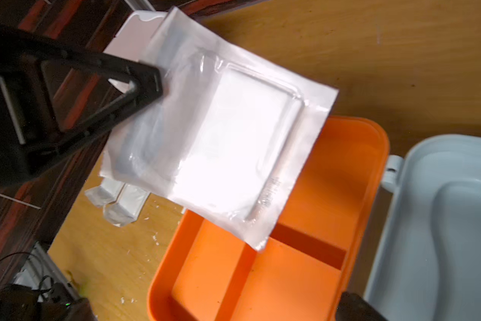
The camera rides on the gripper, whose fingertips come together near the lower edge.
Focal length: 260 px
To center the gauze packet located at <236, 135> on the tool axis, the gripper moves 1.3 cm to the right and 3.7 cm up.
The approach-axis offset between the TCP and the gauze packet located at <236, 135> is 7.3 cm.
